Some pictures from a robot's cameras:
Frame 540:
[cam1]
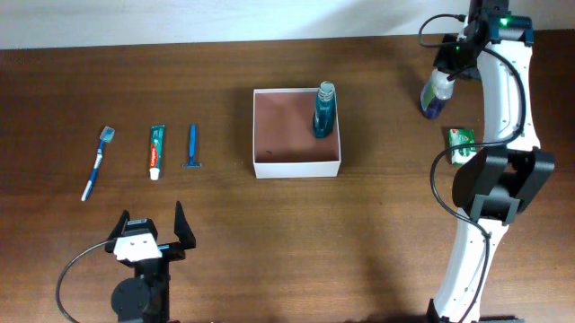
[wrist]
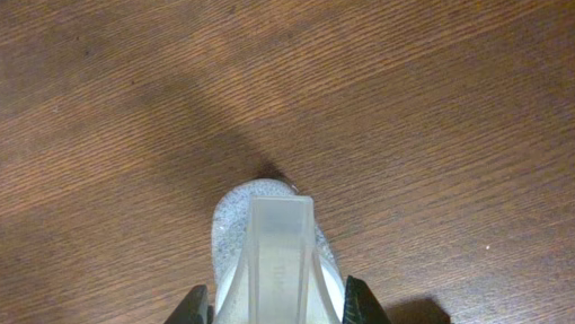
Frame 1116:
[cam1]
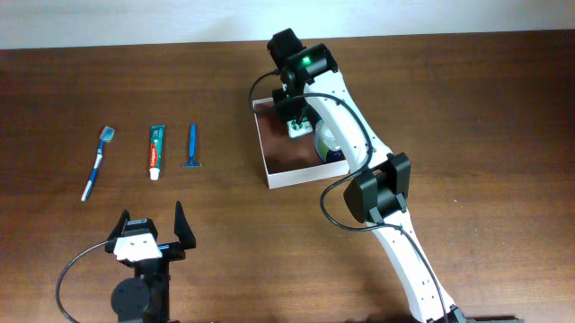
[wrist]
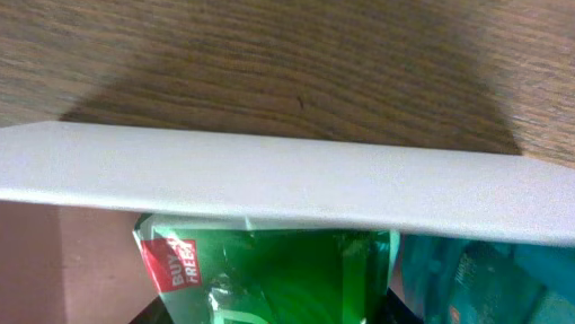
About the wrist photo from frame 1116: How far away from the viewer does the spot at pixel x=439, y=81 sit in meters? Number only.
0.146

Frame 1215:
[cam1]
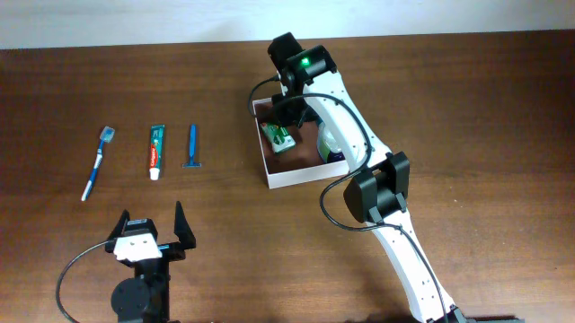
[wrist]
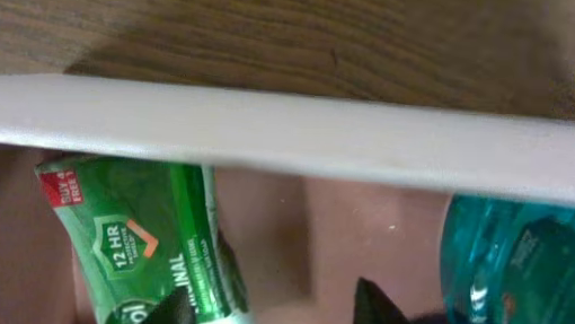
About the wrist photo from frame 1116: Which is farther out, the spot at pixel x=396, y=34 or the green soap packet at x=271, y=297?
spot at pixel x=396, y=34

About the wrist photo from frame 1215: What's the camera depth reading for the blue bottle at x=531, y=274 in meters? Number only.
0.094

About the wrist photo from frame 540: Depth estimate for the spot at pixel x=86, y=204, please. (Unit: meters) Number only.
0.238

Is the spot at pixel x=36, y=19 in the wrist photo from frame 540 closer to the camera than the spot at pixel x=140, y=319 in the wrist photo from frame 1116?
Nope

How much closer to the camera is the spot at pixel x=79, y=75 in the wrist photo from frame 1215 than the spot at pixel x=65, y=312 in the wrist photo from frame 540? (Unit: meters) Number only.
0.106

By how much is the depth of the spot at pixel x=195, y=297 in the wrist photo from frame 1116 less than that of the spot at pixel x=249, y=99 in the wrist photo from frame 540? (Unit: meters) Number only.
0.169

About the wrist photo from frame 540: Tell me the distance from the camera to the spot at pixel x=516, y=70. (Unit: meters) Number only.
0.241

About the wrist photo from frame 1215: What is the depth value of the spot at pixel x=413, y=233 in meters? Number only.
0.144

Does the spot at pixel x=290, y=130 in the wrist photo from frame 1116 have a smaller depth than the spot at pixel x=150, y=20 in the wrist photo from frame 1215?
Nope

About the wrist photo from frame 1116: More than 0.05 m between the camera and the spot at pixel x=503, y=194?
Yep

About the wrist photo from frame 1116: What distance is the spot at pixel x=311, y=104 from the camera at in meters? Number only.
0.145

